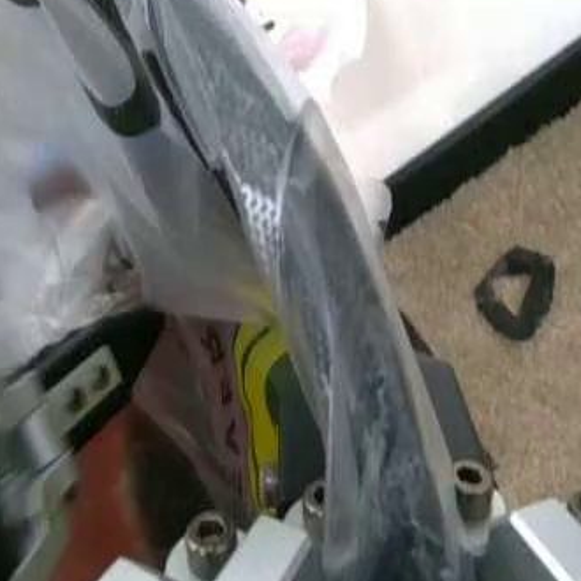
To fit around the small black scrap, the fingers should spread 5.7 centimetres.
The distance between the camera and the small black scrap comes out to 48.8 centimetres.
